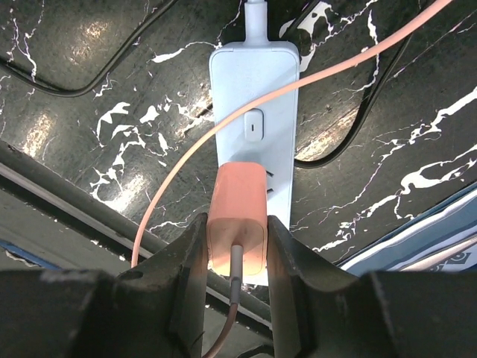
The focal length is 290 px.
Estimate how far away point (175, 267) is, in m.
0.082
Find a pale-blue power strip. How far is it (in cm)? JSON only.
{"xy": [253, 82], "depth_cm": 14.0}
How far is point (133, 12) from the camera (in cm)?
15.2
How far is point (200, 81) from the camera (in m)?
0.172
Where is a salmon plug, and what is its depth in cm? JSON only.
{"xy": [238, 198], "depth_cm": 13.4}
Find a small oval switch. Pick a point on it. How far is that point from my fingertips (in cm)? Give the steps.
Where the fingertips would meet: pixel (237, 220), depth ≈ 14.9 cm
Small oval switch: pixel (254, 125), depth ≈ 15.0 cm
Forward = object depth − fingertip depth = 15.0 − 14.9 = 0.1 cm
Right of the fingertips ≈ 0.8 cm
Down from the fingertips ≈ -4.8 cm
Total distance = √(forward² + right² + down²) = √(0.1² + 0.8² + (-4.8)²) = 4.9 cm
